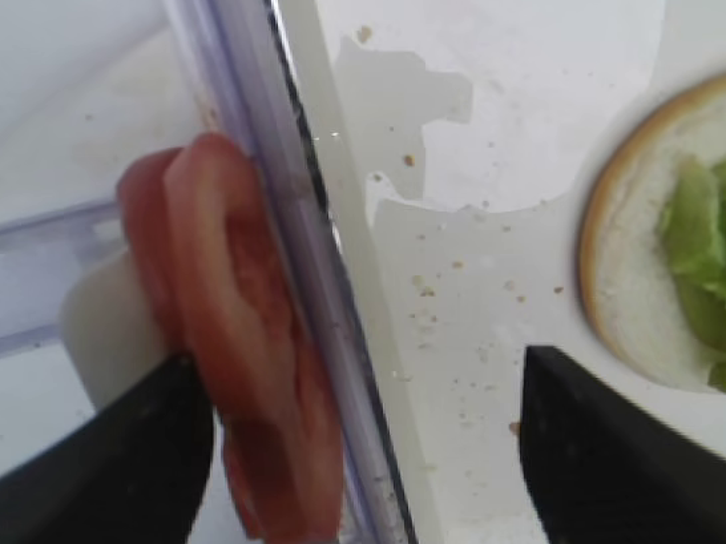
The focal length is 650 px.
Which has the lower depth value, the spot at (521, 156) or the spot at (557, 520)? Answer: The spot at (557, 520), it seems.
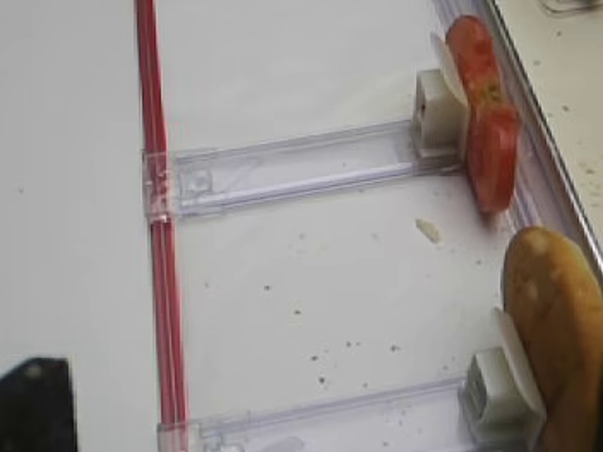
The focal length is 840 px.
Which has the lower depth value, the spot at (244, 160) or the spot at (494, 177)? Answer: The spot at (494, 177), it seems.
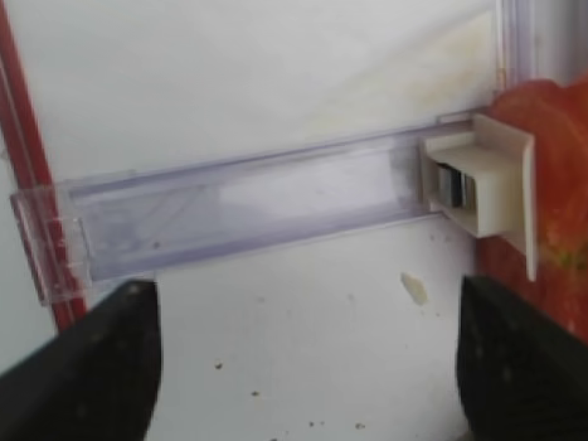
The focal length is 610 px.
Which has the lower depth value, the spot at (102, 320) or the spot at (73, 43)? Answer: The spot at (102, 320), it seems.
